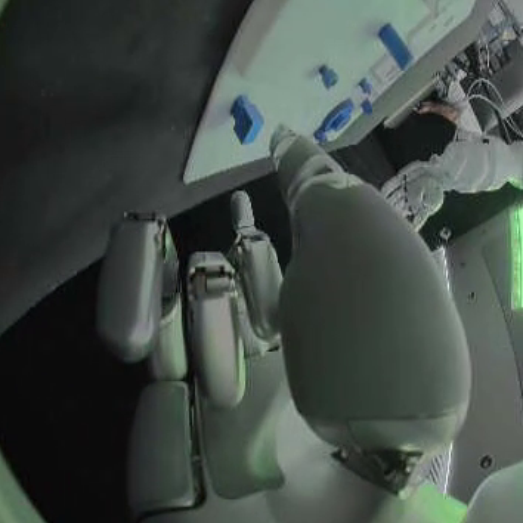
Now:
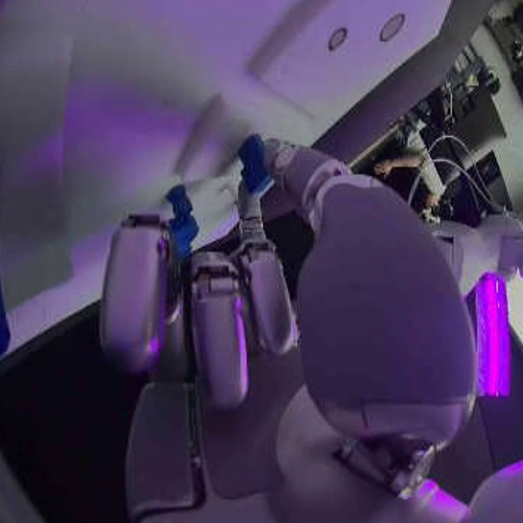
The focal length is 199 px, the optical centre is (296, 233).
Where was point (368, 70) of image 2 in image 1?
[436, 37]
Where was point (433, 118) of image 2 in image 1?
[472, 69]
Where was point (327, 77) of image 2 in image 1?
[423, 41]
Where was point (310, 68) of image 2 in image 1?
[421, 38]
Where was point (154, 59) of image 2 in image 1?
[397, 28]
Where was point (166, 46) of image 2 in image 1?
[401, 26]
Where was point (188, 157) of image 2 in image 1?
[381, 63]
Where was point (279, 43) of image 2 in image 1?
[418, 30]
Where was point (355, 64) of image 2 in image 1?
[433, 35]
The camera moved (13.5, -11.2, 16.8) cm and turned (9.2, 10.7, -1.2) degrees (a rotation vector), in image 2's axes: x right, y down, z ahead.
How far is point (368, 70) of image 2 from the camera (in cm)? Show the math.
In image 1: (436, 37)
Lens distortion: too large to triangulate
Estimated depth ≈ 14.0 cm
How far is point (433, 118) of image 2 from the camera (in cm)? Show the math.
In image 1: (472, 69)
Lens distortion: too large to triangulate
Estimated depth ≈ 63.1 cm
